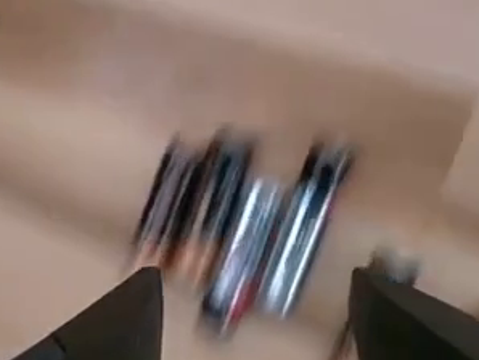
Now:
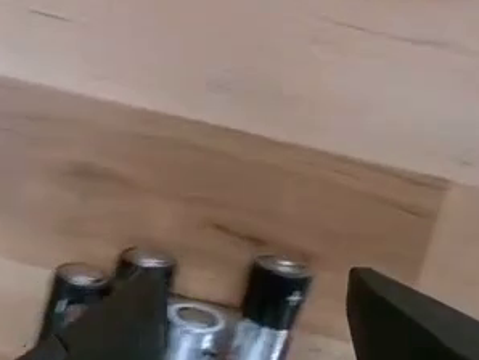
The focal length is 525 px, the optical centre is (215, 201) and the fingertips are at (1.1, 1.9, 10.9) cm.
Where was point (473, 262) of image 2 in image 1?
out of view
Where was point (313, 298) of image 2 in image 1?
[354, 181]
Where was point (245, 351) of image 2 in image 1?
[292, 221]
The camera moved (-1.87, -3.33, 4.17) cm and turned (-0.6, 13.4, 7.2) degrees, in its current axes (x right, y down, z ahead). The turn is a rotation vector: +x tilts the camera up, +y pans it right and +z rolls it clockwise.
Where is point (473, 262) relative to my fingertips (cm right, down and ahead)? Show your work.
In image 1: out of view, so can't triangulate
Depth by eye ≈ 12.0 cm
Right of the camera = (x - centre x) * depth / focal length = (473 - 215) * 12.0 / 525 = 5.9 cm
Down from the camera = (y - centre y) * depth / focal length = (262 - 201) * 12.0 / 525 = 1.4 cm
From the fingertips = (right, down, depth) - fingertips = (5.9, 1.4, 12.0) - (1.1, 1.9, 10.9) = (4.8, -0.5, 1.1) cm
Between the fingers? maybe
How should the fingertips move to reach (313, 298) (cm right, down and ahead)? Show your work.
In image 1: (354, 181)
Lens distortion: small
Corrected for the turn = (354, 181) rotated by (0.6, -13.4, -7.2) degrees = (225, 167)
Shift in y = 167 - 298 = -131 px
Pixels from centre = 167 - 201 = -34 px
Depth = (focal length * move down - pixels from centre * move ahead) / shift = (525 * (-3.33) - (-34) * 4.17) / (-131) = (-1748.25 - (-141.78)) / (-131) = -1606.47 / (-131) = 12.3 cm
Right of the camera = (x - centre x) * depth / focal length = (313 - 215) * 12.3 / 525 = 2.3 cm
Down from the camera = (y - centre y) * depth / focal length = (298 - 201) * 12.3 / 525 = 2.3 cm
From the fingertips = (right, down, depth) - fingertips = (2.3, 2.3, 12.3) - (1.1, 1.9, 10.9) = (1.2, 0.4, 1.4) cm
Between the fingers? maybe
